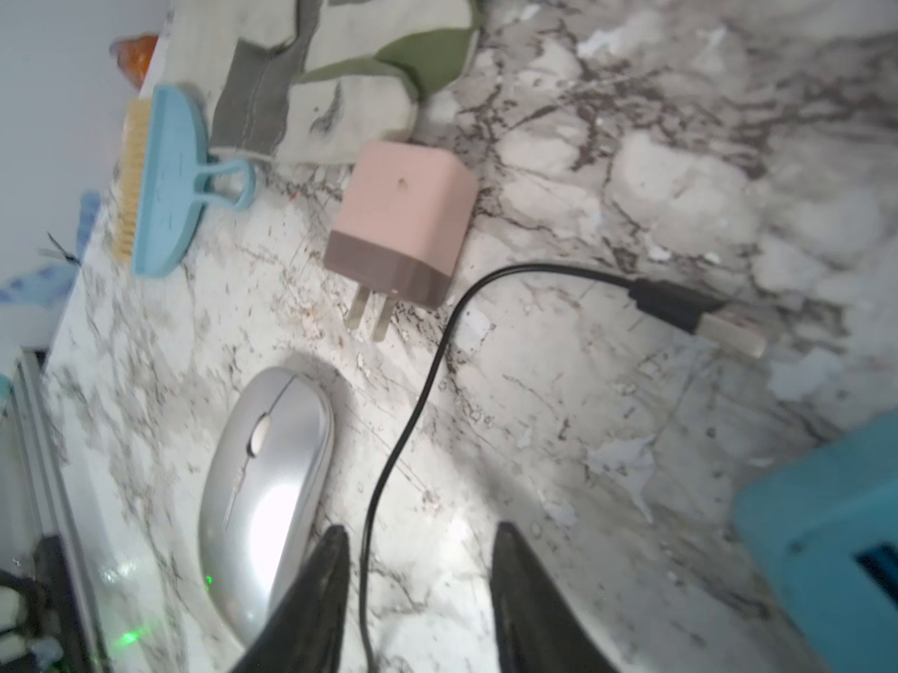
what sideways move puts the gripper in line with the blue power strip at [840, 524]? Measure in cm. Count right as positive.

6.8

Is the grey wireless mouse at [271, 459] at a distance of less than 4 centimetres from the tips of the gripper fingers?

nope

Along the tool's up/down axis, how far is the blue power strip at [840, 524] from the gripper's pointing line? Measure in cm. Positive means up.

3.6

